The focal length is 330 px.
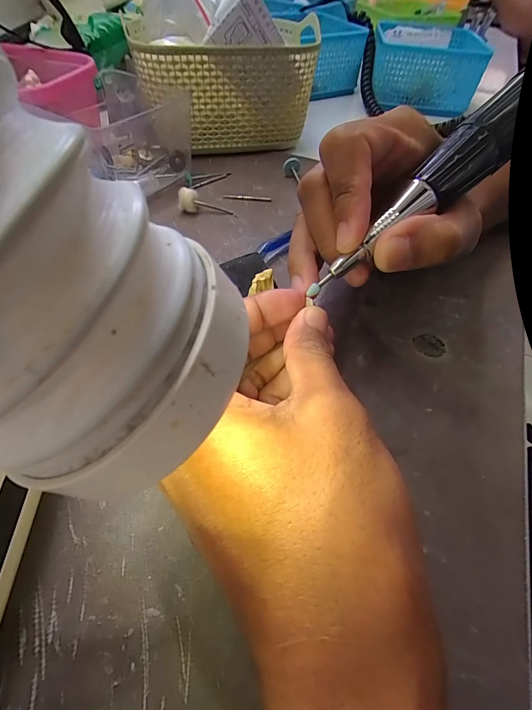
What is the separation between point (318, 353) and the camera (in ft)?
0.404

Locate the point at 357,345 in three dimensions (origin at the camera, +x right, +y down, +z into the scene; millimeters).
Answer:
(55, -6, 197)

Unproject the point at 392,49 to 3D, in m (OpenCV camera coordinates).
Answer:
(0.148, -0.356, 0.381)

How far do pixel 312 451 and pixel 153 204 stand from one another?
0.266 metres

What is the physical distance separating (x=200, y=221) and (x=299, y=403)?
21.3cm

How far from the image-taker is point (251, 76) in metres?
0.281

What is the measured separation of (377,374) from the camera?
185mm

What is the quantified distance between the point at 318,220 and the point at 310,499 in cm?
12.0

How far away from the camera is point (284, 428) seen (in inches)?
3.77

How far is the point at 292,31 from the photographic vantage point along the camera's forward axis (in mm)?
338

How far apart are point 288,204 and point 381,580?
278 millimetres

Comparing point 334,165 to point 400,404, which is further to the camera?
point 400,404

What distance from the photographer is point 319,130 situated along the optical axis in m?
0.455

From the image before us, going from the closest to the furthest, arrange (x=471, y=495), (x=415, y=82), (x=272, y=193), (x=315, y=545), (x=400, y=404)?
(x=315, y=545), (x=471, y=495), (x=400, y=404), (x=272, y=193), (x=415, y=82)

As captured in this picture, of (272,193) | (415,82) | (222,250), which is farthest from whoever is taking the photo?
(415,82)

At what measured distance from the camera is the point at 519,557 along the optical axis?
0.133 m

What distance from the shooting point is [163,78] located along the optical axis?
26.9 cm

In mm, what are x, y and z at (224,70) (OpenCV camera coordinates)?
(-34, -237, 273)

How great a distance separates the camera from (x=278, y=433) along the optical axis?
0.094m

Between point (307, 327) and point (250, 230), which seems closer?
point (307, 327)

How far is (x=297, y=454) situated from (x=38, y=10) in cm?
57.7

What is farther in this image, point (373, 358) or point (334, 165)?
point (373, 358)

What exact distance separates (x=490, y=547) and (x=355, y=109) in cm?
54.6
